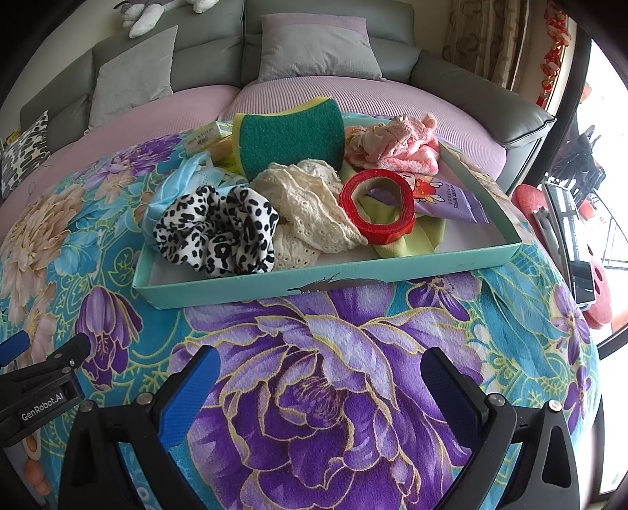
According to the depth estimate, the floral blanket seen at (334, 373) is 0.13 m from the camera.
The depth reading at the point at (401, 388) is 0.13 m.
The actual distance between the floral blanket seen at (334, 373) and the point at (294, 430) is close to 0.04 m.
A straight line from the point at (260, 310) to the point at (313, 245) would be 0.05 m long.
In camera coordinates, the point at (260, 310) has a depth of 0.15 m.
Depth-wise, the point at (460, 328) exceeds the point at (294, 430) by 0.04 m.
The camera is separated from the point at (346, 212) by 0.15 m.
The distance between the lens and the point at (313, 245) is 0.15 m.
